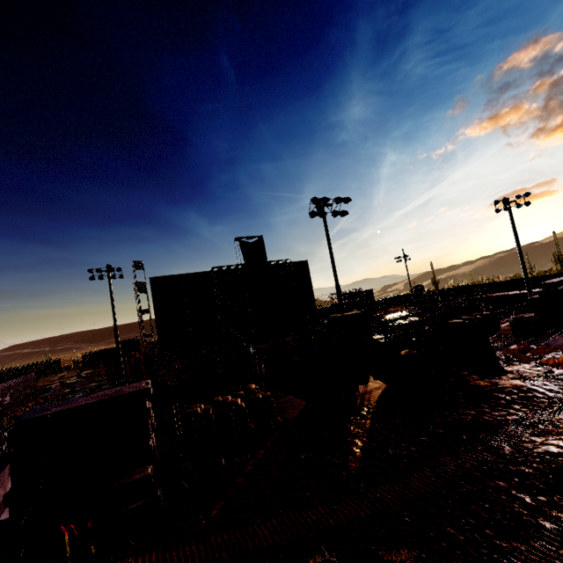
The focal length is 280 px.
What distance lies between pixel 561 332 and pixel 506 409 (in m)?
14.3

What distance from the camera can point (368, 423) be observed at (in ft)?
36.7

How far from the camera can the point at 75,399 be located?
1094 centimetres

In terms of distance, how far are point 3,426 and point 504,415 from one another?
2604cm

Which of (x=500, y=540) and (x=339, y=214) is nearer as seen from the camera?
(x=500, y=540)

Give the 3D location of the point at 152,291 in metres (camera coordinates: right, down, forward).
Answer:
(-16.87, 1.32, 36.84)

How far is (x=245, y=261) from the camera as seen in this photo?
40.5 metres

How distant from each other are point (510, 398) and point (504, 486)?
542cm

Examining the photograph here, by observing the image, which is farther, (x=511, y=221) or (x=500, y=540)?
(x=511, y=221)

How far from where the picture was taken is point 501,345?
18.2 m

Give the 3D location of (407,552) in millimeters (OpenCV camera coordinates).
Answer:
(2494, 5363, 5562)

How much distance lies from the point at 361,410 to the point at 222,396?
56.0 feet

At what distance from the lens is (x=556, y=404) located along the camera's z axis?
32.9 ft

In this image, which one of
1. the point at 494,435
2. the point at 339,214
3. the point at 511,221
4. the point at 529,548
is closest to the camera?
the point at 529,548

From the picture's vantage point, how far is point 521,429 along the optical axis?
8.94m

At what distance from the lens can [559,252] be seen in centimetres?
5372

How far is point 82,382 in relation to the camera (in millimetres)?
35438

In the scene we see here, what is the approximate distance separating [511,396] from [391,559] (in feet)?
29.1

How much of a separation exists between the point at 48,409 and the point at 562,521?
14.6 meters

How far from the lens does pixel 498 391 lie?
11.6 metres

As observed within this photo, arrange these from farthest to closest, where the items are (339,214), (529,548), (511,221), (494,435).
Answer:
(511,221)
(339,214)
(494,435)
(529,548)

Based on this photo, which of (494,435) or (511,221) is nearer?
(494,435)

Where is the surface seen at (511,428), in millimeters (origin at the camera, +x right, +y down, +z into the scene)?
(7399, 4740, 9055)
